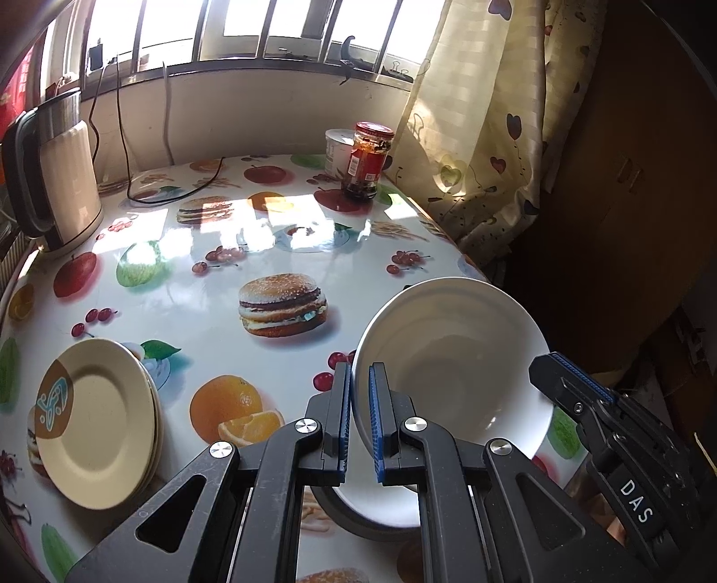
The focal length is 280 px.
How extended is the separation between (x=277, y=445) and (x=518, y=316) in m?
0.137

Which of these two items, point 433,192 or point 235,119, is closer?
point 235,119

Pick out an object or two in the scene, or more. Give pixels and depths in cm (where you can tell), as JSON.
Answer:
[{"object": "tabletop", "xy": [188, 310], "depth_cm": 24.5}, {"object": "kettle", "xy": [58, 166]}, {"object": "white bowl", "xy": [453, 359], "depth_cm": 15.2}, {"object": "curtain", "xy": [484, 112], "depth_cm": 43.7}, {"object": "red-lidded jar", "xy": [368, 159], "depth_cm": 40.4}]

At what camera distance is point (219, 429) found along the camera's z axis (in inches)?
7.24

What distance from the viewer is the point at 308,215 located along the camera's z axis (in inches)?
15.71

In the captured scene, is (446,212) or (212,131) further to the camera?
(446,212)

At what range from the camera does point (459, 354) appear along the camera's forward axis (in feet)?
0.498

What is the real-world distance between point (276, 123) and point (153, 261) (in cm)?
42.5

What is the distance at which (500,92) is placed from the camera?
0.436 metres

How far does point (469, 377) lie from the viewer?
0.493 ft

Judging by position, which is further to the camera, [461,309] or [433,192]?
[433,192]

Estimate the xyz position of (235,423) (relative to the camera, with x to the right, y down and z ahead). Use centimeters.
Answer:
(-9.7, 9.9, 19.2)

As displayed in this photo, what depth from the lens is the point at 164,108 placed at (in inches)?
14.07

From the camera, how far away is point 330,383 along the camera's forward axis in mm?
237

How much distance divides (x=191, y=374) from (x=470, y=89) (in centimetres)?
66.0

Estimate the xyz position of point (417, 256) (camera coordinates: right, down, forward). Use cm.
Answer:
(8.9, -6.5, 39.3)

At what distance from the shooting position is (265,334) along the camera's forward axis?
0.252m

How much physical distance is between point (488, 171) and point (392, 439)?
70.4cm
